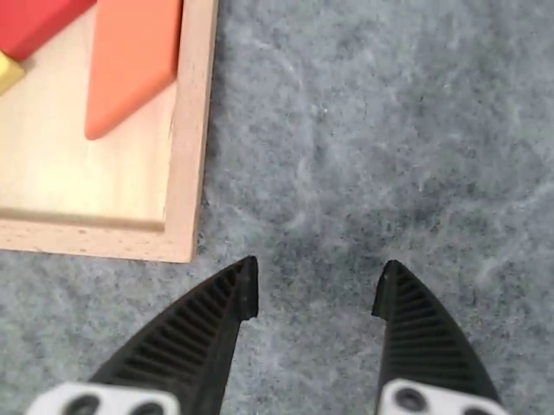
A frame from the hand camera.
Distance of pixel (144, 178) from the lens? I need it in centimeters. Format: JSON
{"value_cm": 13.8}

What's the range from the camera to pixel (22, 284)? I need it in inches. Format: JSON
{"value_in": 5.6}

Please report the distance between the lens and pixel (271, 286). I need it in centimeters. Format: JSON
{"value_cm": 14.7}

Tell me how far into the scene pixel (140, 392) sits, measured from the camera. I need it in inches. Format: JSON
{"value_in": 2.9}

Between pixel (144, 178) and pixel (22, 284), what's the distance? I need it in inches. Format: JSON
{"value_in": 2.3}

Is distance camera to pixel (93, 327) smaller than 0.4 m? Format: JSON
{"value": true}

